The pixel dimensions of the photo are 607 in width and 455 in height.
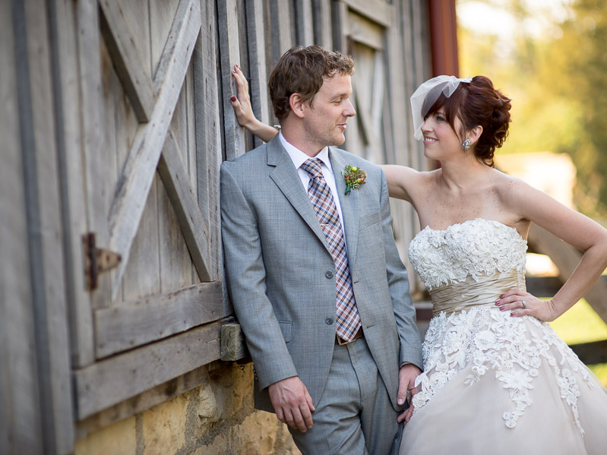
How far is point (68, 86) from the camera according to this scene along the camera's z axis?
1.79m

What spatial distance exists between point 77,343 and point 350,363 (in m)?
1.20

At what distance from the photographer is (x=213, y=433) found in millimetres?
2726

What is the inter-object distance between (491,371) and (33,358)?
5.96ft

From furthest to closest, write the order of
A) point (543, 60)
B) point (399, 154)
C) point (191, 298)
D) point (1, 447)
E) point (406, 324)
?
point (543, 60), point (399, 154), point (406, 324), point (191, 298), point (1, 447)

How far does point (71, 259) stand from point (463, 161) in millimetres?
2020

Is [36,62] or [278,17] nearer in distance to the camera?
[36,62]

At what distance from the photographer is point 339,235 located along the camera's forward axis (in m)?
2.68

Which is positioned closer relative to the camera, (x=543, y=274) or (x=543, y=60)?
(x=543, y=274)

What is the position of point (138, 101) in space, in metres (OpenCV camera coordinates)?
(-0.56, -0.43, 2.14)

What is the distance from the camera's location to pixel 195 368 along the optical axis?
2.50m

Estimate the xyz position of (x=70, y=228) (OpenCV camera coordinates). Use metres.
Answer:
(-0.66, 0.00, 1.78)

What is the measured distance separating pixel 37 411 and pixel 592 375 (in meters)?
2.32

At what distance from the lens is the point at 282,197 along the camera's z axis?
8.46ft

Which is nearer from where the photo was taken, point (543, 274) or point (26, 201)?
point (26, 201)

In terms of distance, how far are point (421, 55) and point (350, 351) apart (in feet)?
12.4

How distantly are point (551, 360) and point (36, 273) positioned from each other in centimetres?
211

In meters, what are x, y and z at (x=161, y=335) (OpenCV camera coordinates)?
(-0.50, 0.38, 2.20)

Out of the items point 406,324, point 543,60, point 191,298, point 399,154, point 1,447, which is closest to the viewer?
point 1,447

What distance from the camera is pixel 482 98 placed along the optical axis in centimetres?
303

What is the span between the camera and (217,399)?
2724 millimetres

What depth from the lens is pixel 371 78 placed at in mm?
4843

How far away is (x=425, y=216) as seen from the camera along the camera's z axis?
10.5 ft
